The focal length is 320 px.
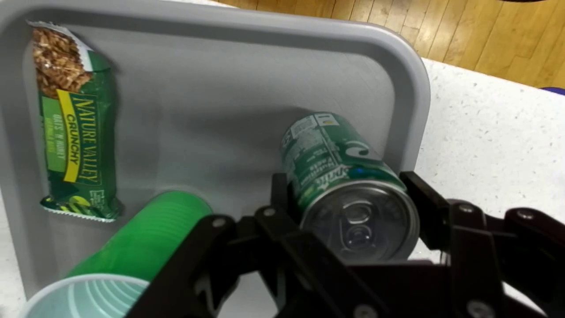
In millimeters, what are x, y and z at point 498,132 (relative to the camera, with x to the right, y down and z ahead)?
(170, -18, 258)

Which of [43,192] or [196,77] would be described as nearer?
[196,77]

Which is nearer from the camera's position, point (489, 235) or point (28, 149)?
point (489, 235)

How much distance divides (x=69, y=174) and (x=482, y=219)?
248mm

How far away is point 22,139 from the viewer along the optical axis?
0.763 feet

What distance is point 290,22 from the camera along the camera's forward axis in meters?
0.205

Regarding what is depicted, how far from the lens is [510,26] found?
104.5cm

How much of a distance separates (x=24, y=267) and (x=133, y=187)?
109 mm

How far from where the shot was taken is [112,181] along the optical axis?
9.74 inches

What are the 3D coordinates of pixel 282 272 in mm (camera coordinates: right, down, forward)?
(-1, 36, 99)

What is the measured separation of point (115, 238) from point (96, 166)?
63mm

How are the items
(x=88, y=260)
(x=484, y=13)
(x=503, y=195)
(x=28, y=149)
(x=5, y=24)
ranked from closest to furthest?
1. (x=88, y=260)
2. (x=5, y=24)
3. (x=28, y=149)
4. (x=503, y=195)
5. (x=484, y=13)

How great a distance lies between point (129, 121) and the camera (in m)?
0.238

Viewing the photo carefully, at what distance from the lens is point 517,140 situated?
26.1cm

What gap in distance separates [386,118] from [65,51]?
223mm

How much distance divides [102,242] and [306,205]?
0.726 ft

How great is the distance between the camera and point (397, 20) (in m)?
1.031

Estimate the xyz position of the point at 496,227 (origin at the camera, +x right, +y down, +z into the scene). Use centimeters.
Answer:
(7.7, 2.6, 11.8)

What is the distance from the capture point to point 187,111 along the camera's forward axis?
23.8 centimetres

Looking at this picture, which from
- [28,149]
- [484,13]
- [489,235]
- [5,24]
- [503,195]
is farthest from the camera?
[484,13]

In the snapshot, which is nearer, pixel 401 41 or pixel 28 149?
pixel 401 41

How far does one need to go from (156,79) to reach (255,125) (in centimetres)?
7.7

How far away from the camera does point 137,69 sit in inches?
8.87
